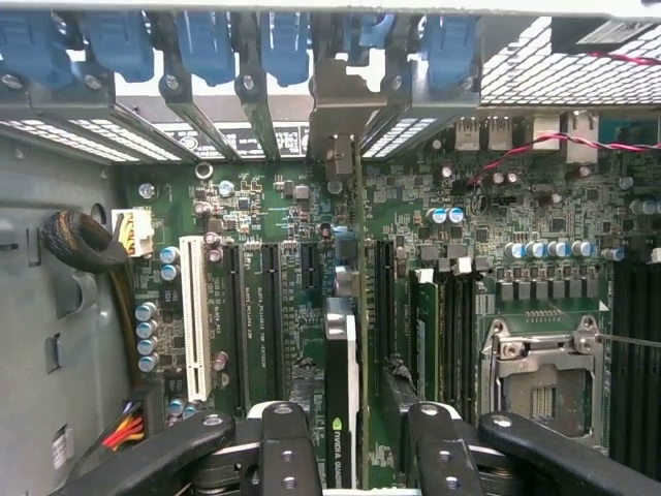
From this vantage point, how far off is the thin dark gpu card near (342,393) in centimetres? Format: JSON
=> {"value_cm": 14.9}
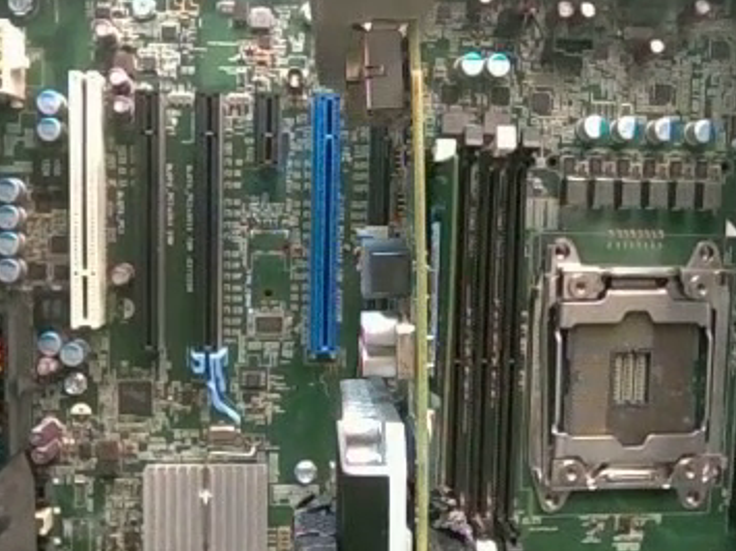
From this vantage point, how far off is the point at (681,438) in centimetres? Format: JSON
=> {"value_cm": 31.1}
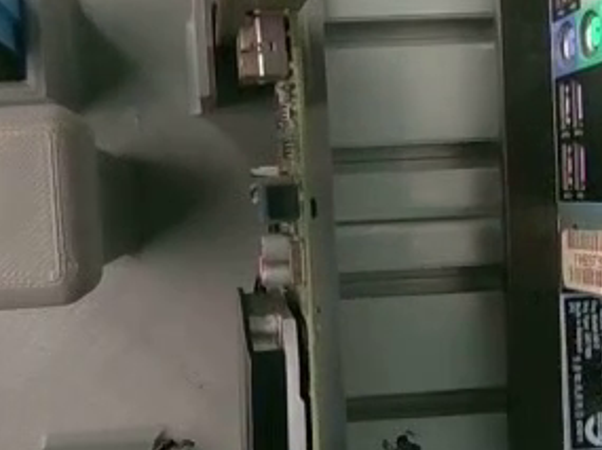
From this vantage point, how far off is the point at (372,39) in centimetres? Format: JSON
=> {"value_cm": 26.6}
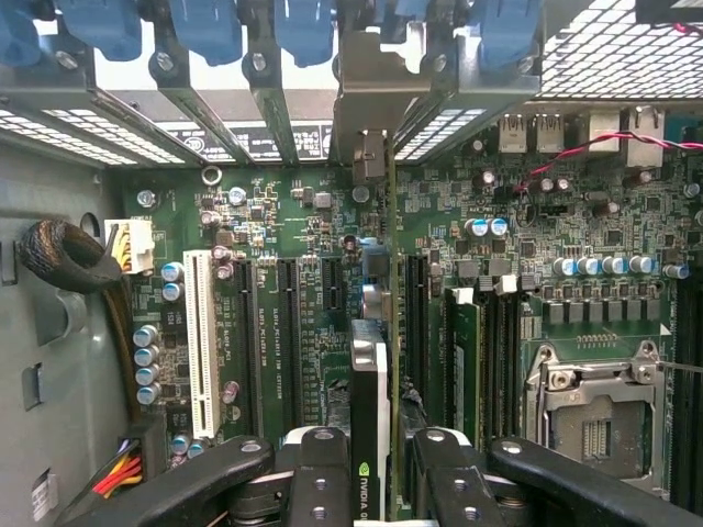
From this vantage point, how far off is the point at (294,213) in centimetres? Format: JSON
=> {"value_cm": 20.7}
